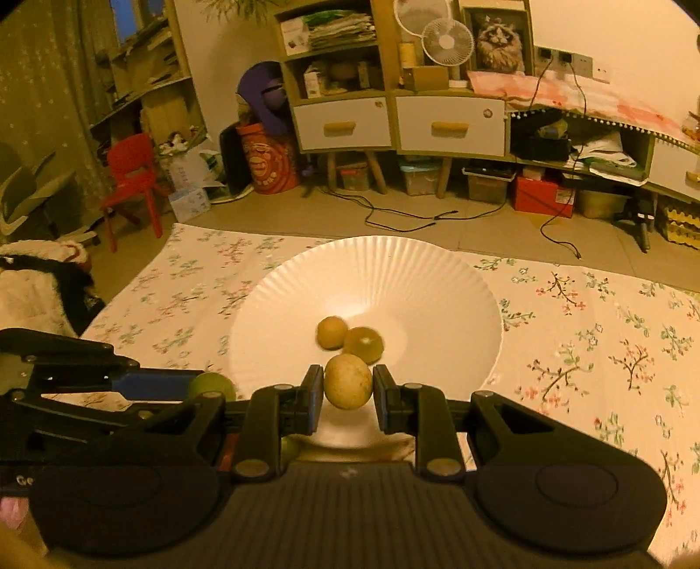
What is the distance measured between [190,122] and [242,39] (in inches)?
24.38

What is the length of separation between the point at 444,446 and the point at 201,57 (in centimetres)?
195.9

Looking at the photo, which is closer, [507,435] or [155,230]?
[507,435]

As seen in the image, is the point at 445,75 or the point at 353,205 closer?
the point at 445,75

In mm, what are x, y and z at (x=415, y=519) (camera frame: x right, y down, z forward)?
(10, 33, 40)

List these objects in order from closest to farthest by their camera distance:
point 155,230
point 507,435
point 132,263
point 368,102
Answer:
point 507,435
point 368,102
point 132,263
point 155,230

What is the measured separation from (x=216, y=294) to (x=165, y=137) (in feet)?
5.302

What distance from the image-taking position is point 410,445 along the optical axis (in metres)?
0.199

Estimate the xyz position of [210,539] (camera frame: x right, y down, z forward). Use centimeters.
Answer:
(-1.9, 3.4, 3.3)

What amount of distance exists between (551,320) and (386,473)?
267 mm

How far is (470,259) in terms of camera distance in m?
0.332

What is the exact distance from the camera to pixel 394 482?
0.163ft

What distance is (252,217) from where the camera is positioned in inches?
50.30

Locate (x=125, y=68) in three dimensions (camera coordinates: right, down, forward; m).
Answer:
(-1.581, -1.636, 1.460)

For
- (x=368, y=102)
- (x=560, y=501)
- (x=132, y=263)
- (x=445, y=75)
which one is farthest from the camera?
(x=132, y=263)

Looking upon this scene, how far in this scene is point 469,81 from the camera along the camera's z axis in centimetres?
86.7

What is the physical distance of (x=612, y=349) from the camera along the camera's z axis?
21.1 cm

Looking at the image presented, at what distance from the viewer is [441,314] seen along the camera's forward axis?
0.857 ft

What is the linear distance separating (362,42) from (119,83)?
1.936 metres

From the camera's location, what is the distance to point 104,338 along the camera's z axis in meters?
0.339

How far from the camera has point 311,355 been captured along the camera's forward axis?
264mm

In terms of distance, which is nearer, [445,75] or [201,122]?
[445,75]

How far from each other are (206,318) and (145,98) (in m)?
1.685
